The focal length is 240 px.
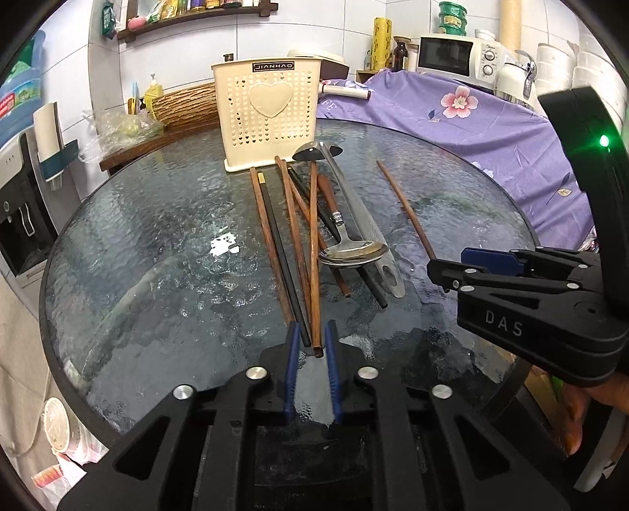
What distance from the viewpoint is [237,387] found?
0.208ft

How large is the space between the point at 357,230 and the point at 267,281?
8.5 centimetres

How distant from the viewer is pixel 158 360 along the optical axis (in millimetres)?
116

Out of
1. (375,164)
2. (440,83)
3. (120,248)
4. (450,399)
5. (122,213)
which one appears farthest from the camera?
(440,83)

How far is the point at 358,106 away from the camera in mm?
760

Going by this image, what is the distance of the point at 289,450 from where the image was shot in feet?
0.291

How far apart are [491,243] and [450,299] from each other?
0.116 meters

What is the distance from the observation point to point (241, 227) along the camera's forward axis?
0.213m

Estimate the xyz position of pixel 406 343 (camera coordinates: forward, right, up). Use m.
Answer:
(0.132, 0.055, -0.047)

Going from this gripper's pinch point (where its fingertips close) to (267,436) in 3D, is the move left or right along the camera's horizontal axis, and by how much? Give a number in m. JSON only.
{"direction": "left", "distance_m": 0.022}

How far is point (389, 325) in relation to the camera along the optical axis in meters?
0.141

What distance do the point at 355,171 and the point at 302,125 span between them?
0.100 meters

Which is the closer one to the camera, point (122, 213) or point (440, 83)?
point (122, 213)

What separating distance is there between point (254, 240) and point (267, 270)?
0.126ft

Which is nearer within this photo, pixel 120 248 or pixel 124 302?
pixel 124 302

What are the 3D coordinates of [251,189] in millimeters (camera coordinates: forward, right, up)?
(269, -73, 89)

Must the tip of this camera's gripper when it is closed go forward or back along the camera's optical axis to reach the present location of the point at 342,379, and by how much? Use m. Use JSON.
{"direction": "back", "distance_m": 0.055}

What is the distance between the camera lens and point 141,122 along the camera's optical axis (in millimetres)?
572

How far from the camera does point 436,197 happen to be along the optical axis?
0.273 meters

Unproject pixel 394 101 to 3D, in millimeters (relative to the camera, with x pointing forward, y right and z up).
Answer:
(838, 351, 716)

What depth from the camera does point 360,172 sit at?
12.27 inches

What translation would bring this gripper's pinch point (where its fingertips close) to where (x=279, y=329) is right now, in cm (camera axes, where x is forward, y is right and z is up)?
(0.8, -2.0, -0.4)

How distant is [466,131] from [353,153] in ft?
1.942

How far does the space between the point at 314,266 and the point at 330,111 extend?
0.861 m

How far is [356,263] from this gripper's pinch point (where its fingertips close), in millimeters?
46

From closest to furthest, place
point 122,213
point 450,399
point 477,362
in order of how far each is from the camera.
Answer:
point 450,399
point 477,362
point 122,213

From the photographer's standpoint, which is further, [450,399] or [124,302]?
[124,302]
